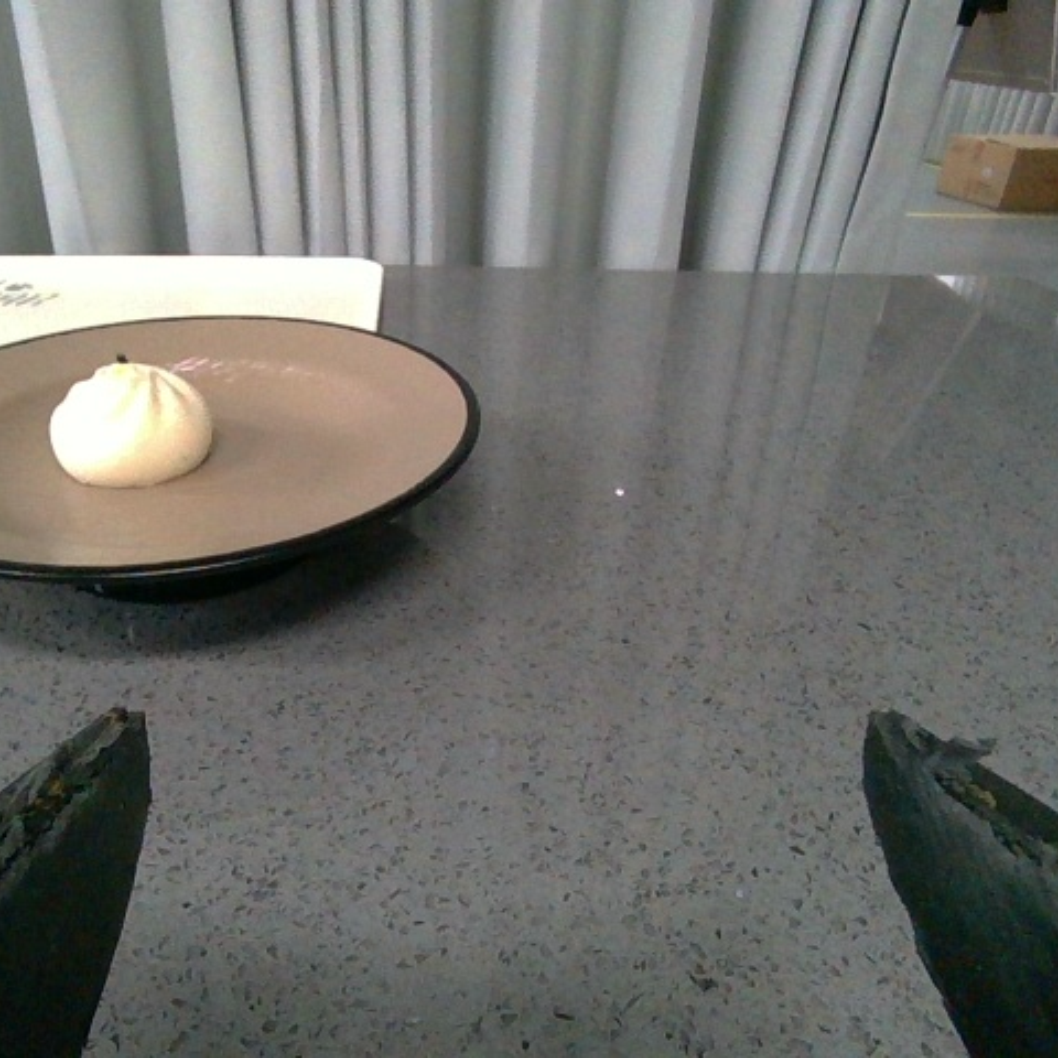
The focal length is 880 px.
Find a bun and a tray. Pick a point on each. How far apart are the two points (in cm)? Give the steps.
Bun: pixel (131, 424), depth: about 30.9 cm
Tray: pixel (42, 309), depth: about 58.6 cm
Gap in the image plane: about 18.8 cm
Depth gap = 58.6 - 30.9 = 27.7 cm
Total distance = sqrt(gap in the image plane^2 + depth gap^2) = sqrt(18.8^2 + 27.7^2) = 33.5 cm
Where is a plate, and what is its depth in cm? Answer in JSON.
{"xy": [351, 430], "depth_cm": 35.9}
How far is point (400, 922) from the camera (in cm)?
19.4
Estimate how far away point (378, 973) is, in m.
0.184
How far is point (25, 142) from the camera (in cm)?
70.2
